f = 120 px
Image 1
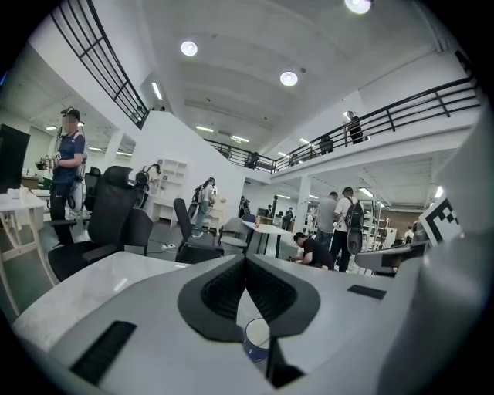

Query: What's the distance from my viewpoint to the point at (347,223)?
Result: 147 centimeters from the camera.
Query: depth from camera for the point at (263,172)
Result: Its depth is about 485 centimeters.
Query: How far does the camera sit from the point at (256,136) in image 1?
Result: About 616 centimeters from the camera.
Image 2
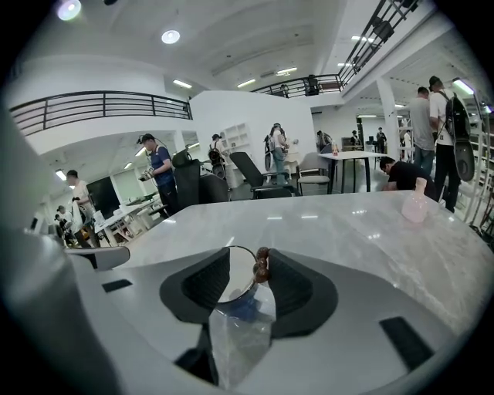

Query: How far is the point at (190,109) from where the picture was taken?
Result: 344 centimeters, roughly.
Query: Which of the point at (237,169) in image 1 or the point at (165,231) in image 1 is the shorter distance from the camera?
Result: That's the point at (165,231) in image 1.
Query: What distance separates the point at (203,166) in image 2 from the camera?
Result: Its depth is about 351 centimeters.
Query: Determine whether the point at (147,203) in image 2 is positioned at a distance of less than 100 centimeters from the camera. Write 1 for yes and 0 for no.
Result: 0
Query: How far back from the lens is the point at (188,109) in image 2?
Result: That's 346 centimeters.
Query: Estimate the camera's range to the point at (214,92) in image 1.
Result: Roughly 386 centimeters from the viewpoint.
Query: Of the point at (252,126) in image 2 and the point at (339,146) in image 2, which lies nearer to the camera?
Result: The point at (252,126) in image 2 is the nearer one.
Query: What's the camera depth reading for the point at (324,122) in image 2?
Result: The point at (324,122) in image 2 sits about 335 centimeters away.
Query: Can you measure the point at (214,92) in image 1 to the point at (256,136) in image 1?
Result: Approximately 315 centimeters.
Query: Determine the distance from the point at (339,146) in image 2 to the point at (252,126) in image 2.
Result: Estimated: 332 centimeters.
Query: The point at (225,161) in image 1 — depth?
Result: 330 centimeters or so.
